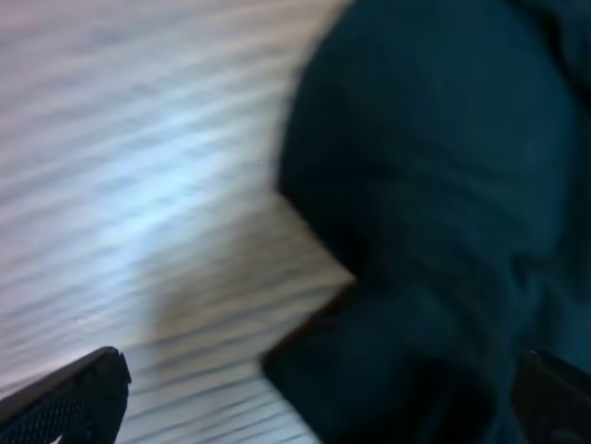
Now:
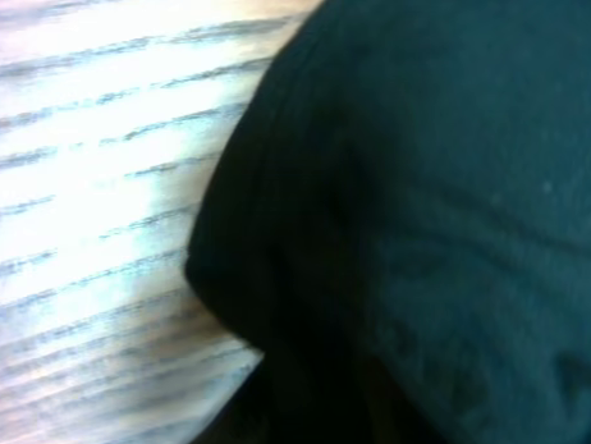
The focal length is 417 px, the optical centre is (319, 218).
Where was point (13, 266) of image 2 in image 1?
[135, 207]
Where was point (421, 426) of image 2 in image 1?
on the gripper
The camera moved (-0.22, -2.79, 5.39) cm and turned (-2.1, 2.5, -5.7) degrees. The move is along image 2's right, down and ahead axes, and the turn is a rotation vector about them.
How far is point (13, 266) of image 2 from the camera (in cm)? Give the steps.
Match in image 1: (135, 207)
Lens distortion: small
With the camera's turn undone = (135, 207) rotated by (2.1, -2.5, 5.7) degrees = (115, 172)
Parallax in x = 115 - 13 = 102 px
Pixels from centre = 115 - 319 = -204 px
Depth = (focal length * move right - pixels from centre * move ahead) / parallax = (417 * (-0.22) - (-204) * 5.39) / 102 = (-91.74 - (-1099.56)) / 102 = 1007.82 / 102 = 9.9 cm
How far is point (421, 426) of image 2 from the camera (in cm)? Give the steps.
Match in image 1: it moves with the camera, so can't triangulate
Depth by eye ~ 5.9 cm
